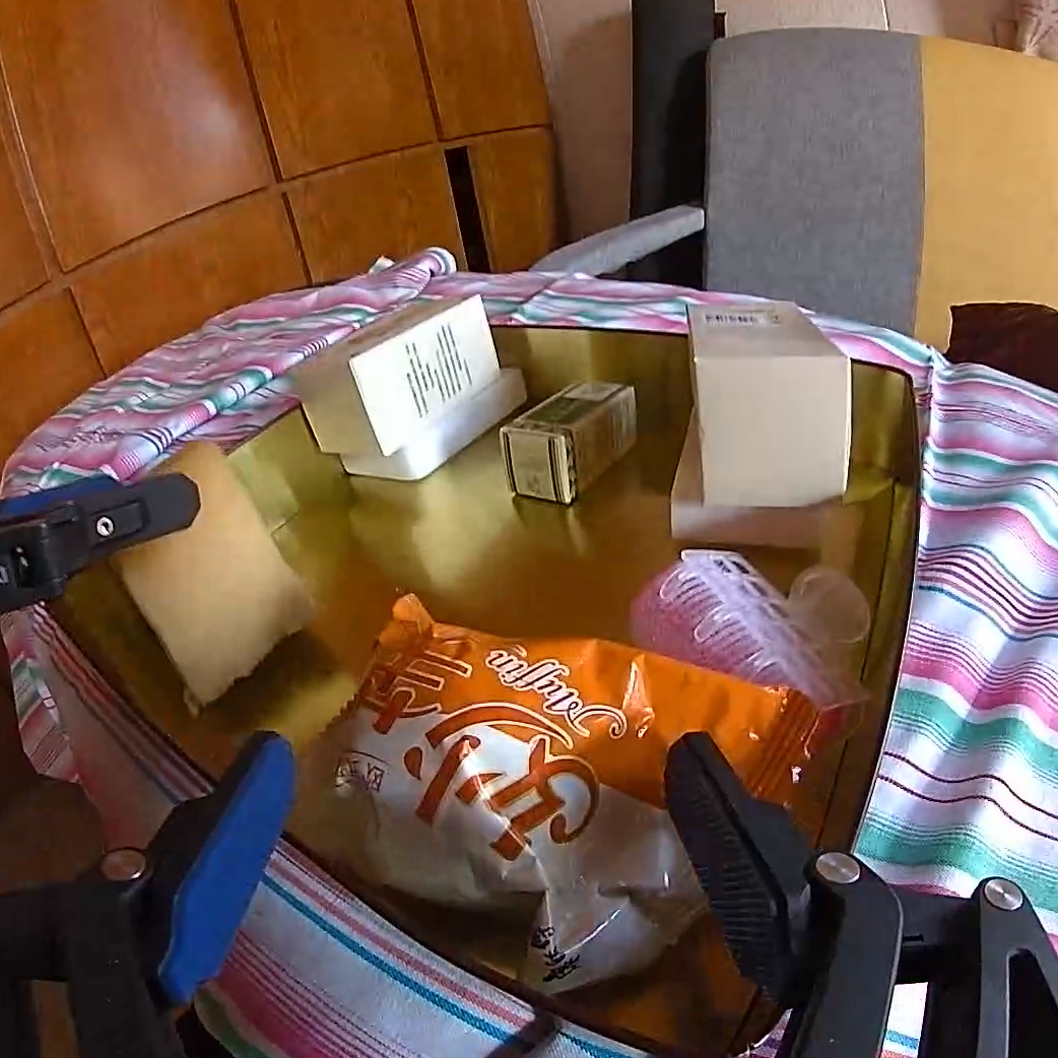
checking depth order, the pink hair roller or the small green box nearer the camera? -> the pink hair roller
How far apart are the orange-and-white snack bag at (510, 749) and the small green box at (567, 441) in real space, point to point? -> roughly 157 mm
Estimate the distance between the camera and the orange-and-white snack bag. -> roughly 116 mm
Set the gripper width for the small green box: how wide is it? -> roughly 42 mm
